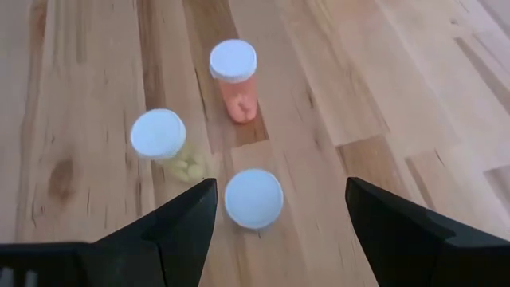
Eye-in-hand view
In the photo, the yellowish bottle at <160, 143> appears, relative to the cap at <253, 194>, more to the left.
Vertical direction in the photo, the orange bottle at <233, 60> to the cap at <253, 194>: down.
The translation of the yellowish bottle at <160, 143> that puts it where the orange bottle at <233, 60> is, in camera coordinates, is 3 centimeters right, 5 centimeters up and 2 centimeters forward.
